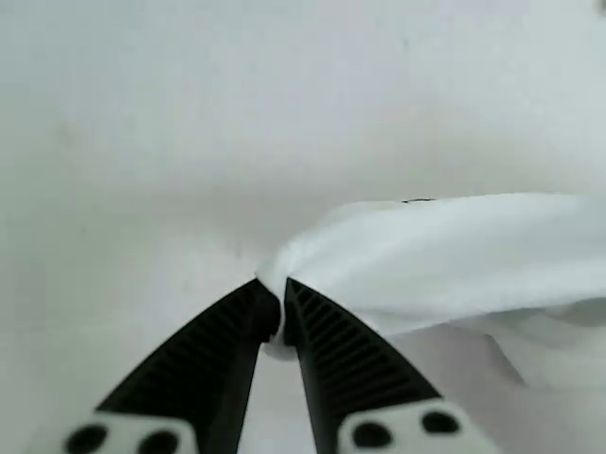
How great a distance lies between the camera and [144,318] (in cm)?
32.7

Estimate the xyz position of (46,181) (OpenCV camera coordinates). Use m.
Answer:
(-0.209, -0.037, 0.351)

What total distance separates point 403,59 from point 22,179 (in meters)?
0.32

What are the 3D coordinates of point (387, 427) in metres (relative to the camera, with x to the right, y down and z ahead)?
(0.015, 0.034, 0.073)

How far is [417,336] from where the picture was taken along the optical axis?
29.7 centimetres

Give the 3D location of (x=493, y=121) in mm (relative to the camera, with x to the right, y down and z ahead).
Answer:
(136, -74, 305)

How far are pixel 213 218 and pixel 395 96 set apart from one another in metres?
0.16

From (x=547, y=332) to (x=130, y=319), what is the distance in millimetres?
293

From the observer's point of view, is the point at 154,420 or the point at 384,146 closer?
the point at 154,420

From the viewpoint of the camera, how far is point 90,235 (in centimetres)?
34.0

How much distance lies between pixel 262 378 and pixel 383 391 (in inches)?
9.51

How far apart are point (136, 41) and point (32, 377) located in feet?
0.92

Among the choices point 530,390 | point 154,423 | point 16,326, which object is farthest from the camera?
point 16,326

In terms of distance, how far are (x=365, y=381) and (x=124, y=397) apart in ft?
0.16

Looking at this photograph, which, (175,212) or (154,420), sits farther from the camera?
(175,212)

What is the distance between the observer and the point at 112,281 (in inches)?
13.13

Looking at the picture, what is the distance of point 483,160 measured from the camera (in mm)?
303

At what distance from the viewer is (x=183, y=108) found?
34.1cm

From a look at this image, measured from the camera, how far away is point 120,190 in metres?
0.34

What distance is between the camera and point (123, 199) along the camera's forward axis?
34.0cm

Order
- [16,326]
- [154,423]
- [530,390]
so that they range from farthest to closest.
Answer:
1. [16,326]
2. [530,390]
3. [154,423]

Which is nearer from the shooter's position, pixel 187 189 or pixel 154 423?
pixel 154 423

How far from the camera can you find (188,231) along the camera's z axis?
0.33 meters
